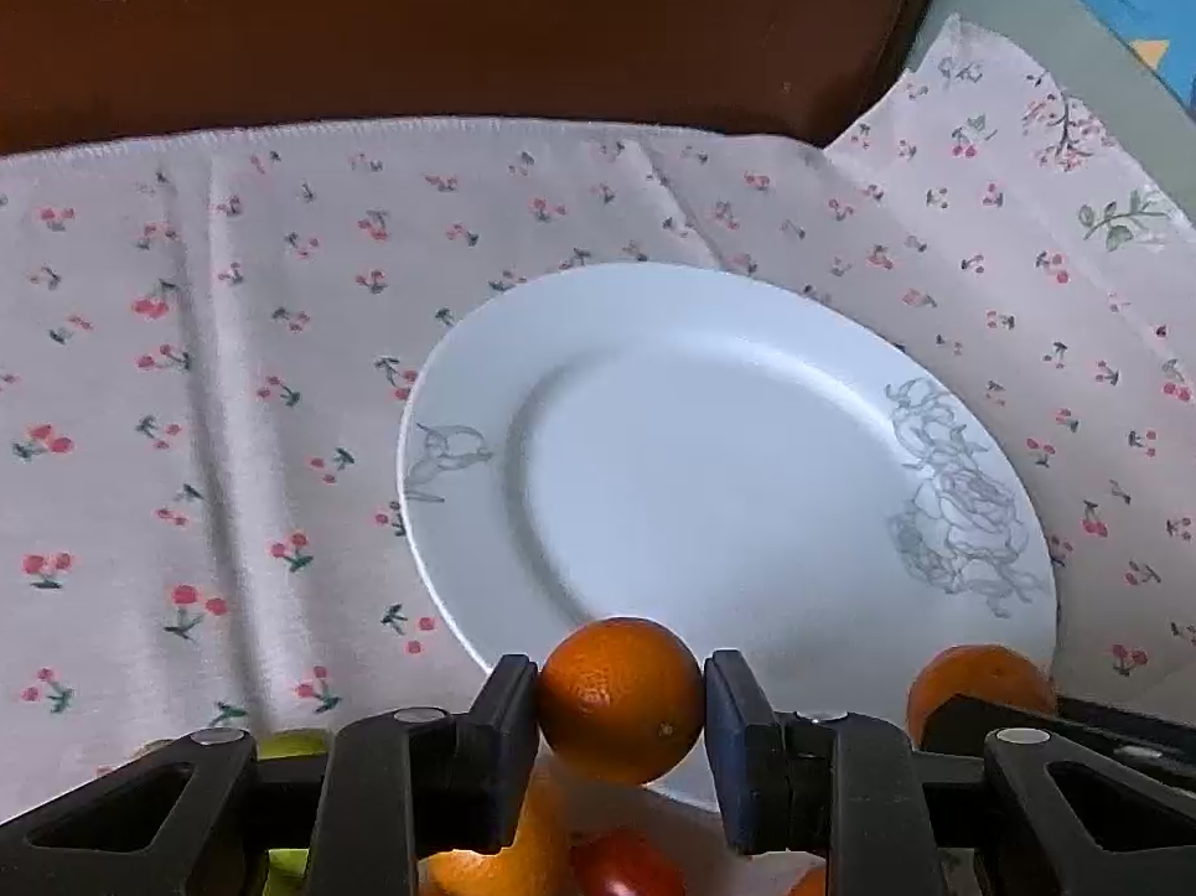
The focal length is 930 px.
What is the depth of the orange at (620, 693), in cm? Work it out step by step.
True span ≈ 2.6 cm
Edges: (620, 617), (620, 782)
Apparent span = 782 - 617 = 165 px
Depth = focal length * true span / apparent span = 930 * 2.6 / 165 = 14.7 cm
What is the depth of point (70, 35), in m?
0.283
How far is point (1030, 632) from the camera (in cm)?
25.6
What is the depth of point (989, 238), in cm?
40.4
